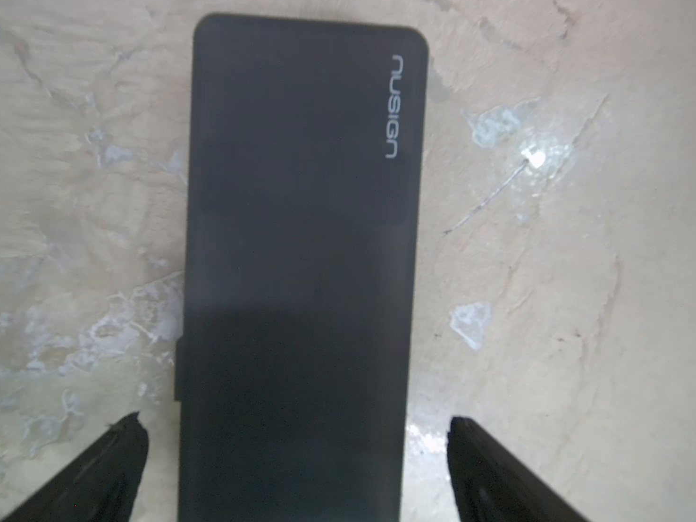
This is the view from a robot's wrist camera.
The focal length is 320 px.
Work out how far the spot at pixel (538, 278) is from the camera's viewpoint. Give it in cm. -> Around 13.5 cm.
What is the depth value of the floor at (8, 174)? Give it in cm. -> Approximately 9.5 cm.
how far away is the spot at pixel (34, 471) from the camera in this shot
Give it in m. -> The spot at pixel (34, 471) sits about 0.101 m away.
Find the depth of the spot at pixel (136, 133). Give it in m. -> 0.103 m.
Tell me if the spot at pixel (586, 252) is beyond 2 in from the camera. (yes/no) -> yes
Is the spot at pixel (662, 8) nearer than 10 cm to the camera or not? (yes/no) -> no
